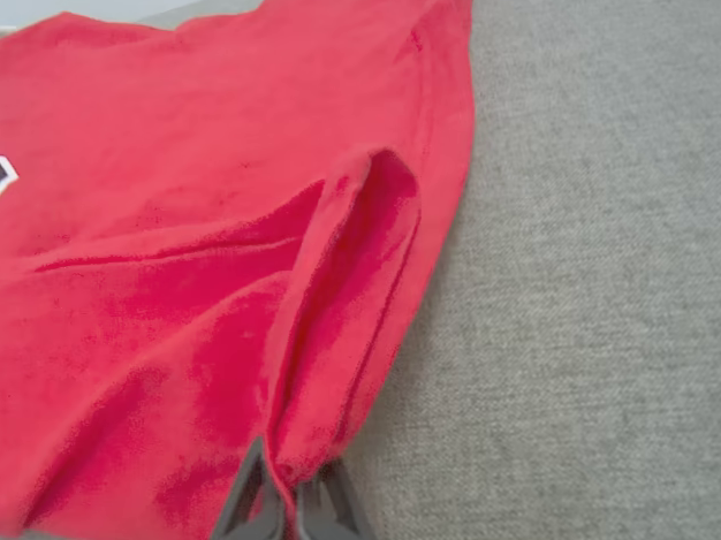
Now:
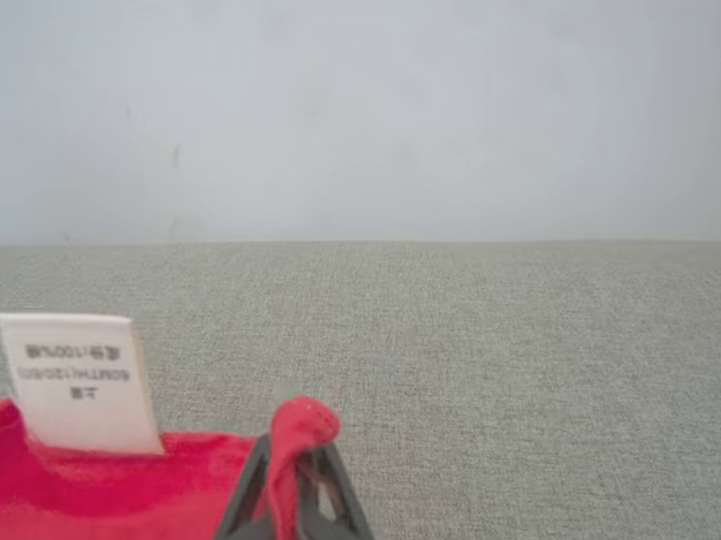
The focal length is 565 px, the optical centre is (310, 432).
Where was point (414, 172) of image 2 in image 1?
out of view
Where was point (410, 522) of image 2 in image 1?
[478, 50]
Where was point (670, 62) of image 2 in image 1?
out of view
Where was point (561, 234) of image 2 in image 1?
out of view
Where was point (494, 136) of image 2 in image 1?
out of view
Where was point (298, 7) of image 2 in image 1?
out of view
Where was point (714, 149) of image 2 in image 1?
out of view
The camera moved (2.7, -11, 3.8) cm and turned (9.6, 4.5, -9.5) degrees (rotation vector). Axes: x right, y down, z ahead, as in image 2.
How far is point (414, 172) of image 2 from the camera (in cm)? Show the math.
In image 1: out of view, so can't triangulate
Estimated depth ≈ 42.6 cm
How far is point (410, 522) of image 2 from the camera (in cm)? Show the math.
In image 1: (478, 50)
Lens distortion: small
Corrected for the turn = (478, 50) rotated by (-9.6, -4.5, 9.5) degrees = (465, 206)
Parallax in y = 206 − 522 = -316 px
Pixels from centre = 206 − 432 = -226 px
Depth = (focal length × move down − pixels from centre × move ahead) ÷ parallax = (565 × (-11) − (-226) × 3.8) ÷ (-316) = (-6215 − (-858.8)) ÷ (-316) = -5356.2 ÷ (-316) = 16.9 cm
